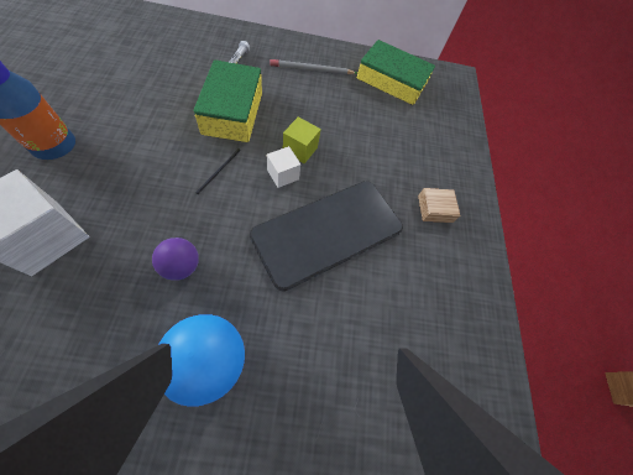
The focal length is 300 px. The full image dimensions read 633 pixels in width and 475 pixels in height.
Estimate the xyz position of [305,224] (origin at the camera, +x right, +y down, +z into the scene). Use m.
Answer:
(-0.011, -0.014, 0.330)

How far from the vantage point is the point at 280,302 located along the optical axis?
29.9cm

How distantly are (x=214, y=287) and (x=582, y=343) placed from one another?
1.590m

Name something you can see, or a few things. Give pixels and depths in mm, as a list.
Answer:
- ball (203, 359): 210 mm
- phone (324, 234): 328 mm
- block (283, 166): 336 mm
- cube (33, 225): 250 mm

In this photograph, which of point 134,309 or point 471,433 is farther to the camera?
point 134,309

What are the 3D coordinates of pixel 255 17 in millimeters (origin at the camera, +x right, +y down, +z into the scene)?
(-140, -501, 691)

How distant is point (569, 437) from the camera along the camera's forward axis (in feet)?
3.595

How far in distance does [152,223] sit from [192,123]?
145 millimetres

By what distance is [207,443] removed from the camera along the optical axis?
24.3cm

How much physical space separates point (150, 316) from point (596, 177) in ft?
7.406

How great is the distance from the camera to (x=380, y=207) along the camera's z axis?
1.154 ft

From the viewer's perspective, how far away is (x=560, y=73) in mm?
2088

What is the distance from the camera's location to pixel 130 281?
11.43 inches

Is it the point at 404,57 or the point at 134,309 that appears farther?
the point at 404,57

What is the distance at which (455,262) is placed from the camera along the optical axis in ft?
1.120

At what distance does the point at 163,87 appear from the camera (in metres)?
0.403

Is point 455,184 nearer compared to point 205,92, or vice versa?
point 205,92

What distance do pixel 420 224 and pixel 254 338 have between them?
0.739ft
